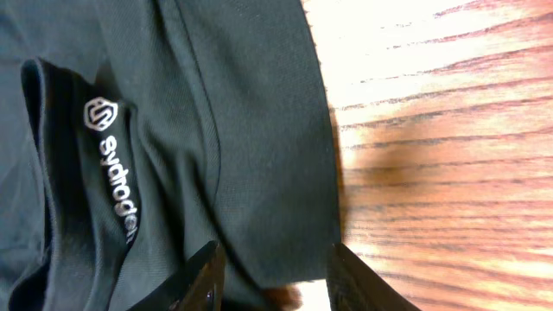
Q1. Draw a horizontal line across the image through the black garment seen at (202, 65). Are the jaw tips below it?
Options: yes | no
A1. yes

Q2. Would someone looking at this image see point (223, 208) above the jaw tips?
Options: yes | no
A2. yes

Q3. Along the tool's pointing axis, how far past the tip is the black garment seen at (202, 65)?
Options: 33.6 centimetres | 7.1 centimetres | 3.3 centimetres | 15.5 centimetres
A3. 7.1 centimetres

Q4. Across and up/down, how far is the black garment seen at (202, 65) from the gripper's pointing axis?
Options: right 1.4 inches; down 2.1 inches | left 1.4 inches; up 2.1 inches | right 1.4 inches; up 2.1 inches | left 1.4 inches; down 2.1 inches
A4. left 1.4 inches; up 2.1 inches

